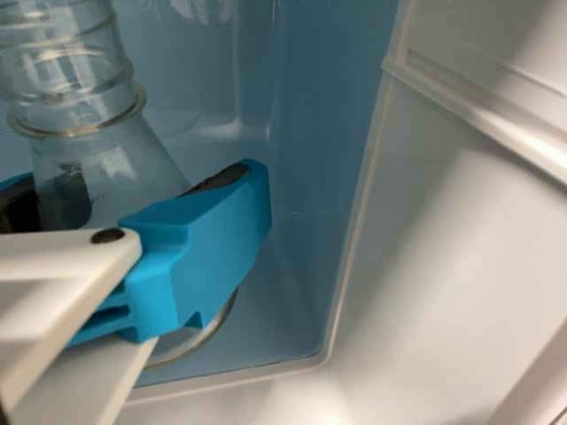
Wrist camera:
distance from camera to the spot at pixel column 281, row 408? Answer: 184mm
